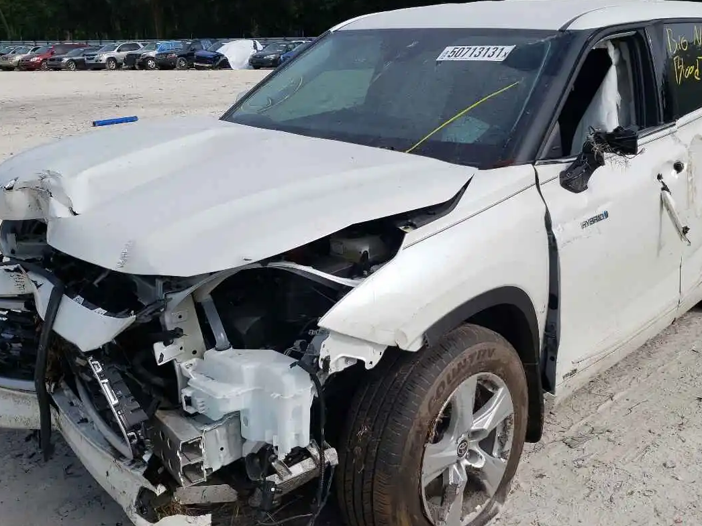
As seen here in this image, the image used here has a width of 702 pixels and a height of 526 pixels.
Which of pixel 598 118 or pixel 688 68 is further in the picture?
pixel 688 68

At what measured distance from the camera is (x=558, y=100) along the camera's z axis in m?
3.43

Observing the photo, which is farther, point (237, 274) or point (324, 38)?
point (324, 38)

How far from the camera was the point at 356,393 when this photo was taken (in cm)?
284

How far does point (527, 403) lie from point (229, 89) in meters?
22.4

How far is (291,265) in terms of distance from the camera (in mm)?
2698

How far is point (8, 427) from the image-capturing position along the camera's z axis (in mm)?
3350

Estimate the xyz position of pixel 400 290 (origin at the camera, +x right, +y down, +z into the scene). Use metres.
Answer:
(0.16, 0.09, 2.69)

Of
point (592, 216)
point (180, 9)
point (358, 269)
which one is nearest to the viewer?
point (358, 269)

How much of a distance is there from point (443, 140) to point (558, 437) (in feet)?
5.12

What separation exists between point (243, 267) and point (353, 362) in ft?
1.53

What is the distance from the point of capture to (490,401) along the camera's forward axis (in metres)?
3.11

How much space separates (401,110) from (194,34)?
6841cm

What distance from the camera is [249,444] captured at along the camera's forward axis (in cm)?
261

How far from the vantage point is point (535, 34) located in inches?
147

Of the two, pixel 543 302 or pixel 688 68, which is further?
pixel 688 68

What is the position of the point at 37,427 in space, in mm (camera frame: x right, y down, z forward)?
(-1224, 643, 3251)

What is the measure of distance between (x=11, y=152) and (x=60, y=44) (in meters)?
38.8

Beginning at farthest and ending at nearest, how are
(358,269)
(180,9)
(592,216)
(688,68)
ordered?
(180,9) → (688,68) → (592,216) → (358,269)

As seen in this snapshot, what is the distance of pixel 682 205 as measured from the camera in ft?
13.2

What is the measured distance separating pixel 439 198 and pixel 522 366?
787mm

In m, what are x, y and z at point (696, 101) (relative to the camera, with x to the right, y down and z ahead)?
(1.81, -0.85, 4.28)

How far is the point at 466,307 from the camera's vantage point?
2.87 metres
